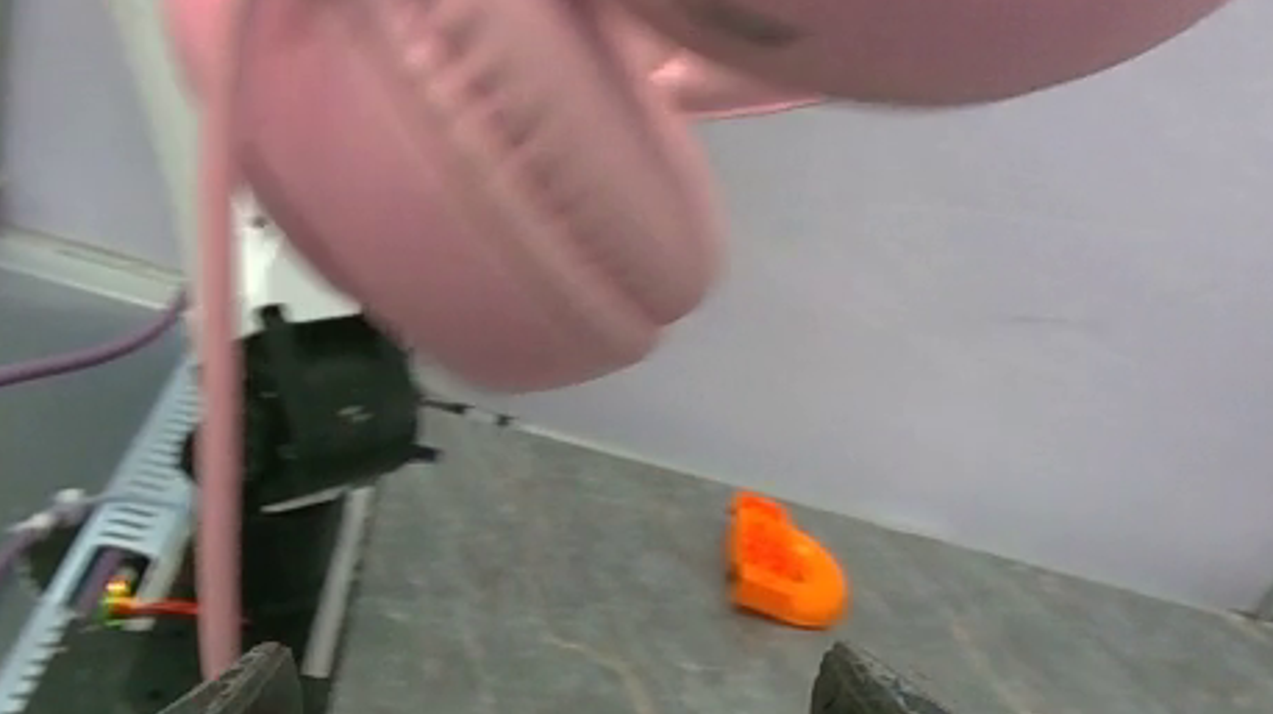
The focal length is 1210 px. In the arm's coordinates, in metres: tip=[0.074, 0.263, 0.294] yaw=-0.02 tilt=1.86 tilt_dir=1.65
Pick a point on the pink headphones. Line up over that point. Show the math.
Pink headphones: pixel (465, 26)
Where the gripper would land: (556, 663)
Error right in the picture ≈ -0.030 m
Error up in the picture ≈ 0.008 m
Picture right, in the arm's axes = (cos(yaw), sin(yaw)) = (cos(-0.02), sin(-0.02)) = (1.000, -0.020)
Picture up, in the arm's axes = (-sin(yaw), cos(yaw)) = (0.020, 1.000)
Move = error right * picture right + error up * picture up = -0.030 * (1.000, -0.020) + 0.008 * (0.020, 1.000) = (-0.030, 0.009) m
Goal = tip + move = (0.074, 0.263) + (-0.030, 0.009) = (0.044, 0.272) m
Distance to move = sqrt((-0.030)^2 + 0.009^2) = 0.031 m
Lined up to begin with (within 0.02 m)? 0.031 >= 0.02, so no
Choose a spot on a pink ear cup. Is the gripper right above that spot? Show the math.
Pink ear cup: pixel (473, 165)
Where the gripper would land: (556, 663)
Error right in the picture ≈ -0.026 m
Error up in the picture ≈ 0.006 m
Picture right, in the arm's axes = (cos(yaw), sin(yaw)) = (cos(-0.02), sin(-0.02)) = (1.000, -0.020)
Picture up, in the arm's axes = (-sin(yaw), cos(yaw)) = (0.020, 1.000)
Move = error right * picture right + error up * picture up = -0.026 * (1.000, -0.020) + 0.006 * (0.020, 1.000) = (-0.026, 0.007) m
Goal = tip + move = (0.074, 0.263) + (-0.026, 0.007) = (0.048, 0.270) m
Distance to move = sqrt((-0.026)^2 + 0.007^2) = 0.027 m
Lined up (within 0.02 m)? 0.027 >= 0.02, so no
